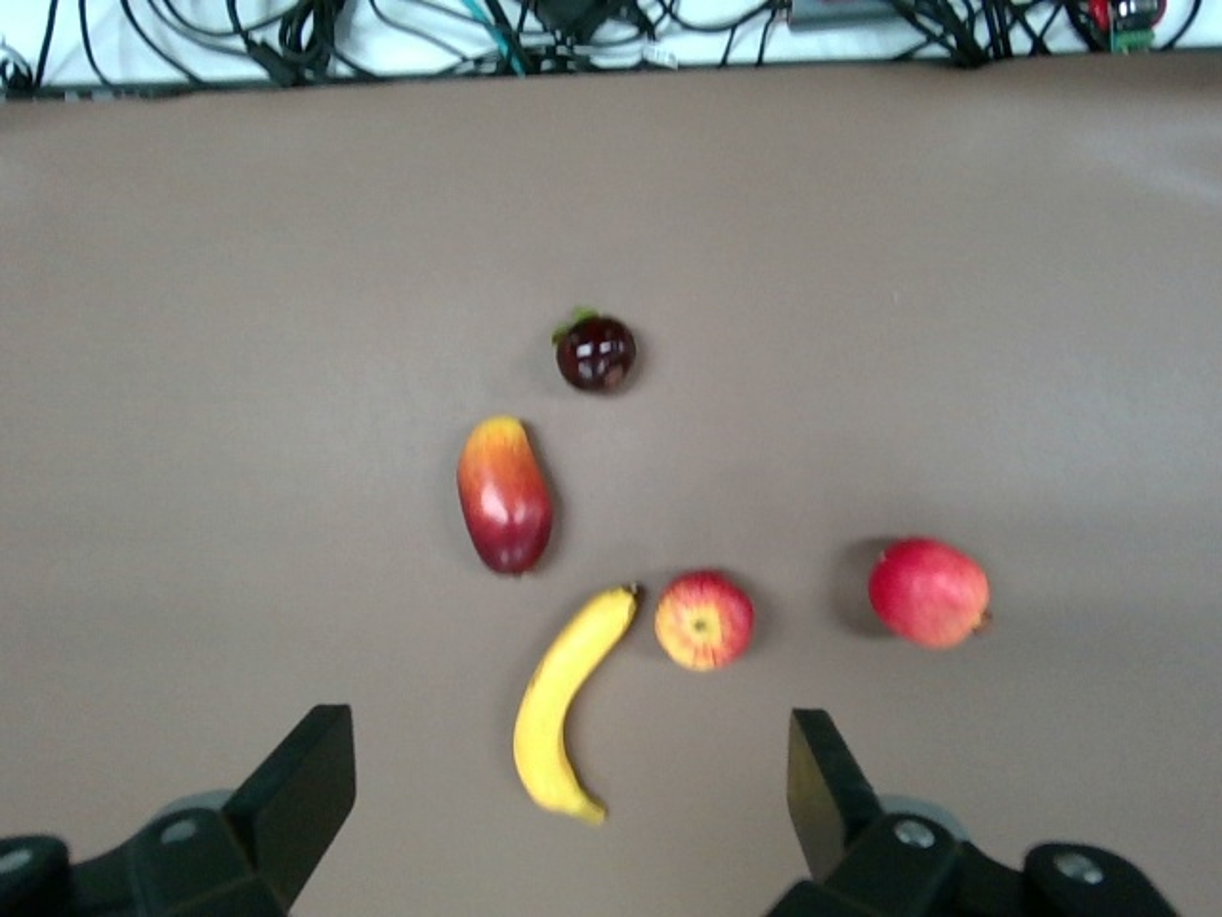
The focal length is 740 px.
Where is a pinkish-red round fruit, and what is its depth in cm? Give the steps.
Pixel: (927, 587)
Edge pixels: (875, 566), (984, 621)
Size in pixels = √((984 - 875)² + (621 - 566)²) = 122 px
Physical size ≈ 8.1 cm
Depth = focal length × physical size / size in pixels = 740 × 8.1 / 122 = 49.1 cm
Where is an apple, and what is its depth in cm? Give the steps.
Pixel: (707, 616)
Edge pixels: (704, 570), (704, 669)
Size in pixels = 669 - 570 = 99 px
Physical size ≈ 7.0 cm
Depth = focal length × physical size / size in pixels = 740 × 7.0 / 99 = 52.3 cm
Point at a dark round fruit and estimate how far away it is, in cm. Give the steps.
Pixel: (596, 352)
Edge pixels: (556, 353), (634, 353)
Size in pixels = 634 - 556 = 78 px
Physical size ≈ 5.9 cm
Depth = focal length × physical size / size in pixels = 740 × 5.9 / 78 = 56.0 cm
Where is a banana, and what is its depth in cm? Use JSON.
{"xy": [596, 629], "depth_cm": 56.2}
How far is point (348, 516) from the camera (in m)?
0.62
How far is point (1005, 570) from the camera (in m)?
0.57
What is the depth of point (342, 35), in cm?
60.9
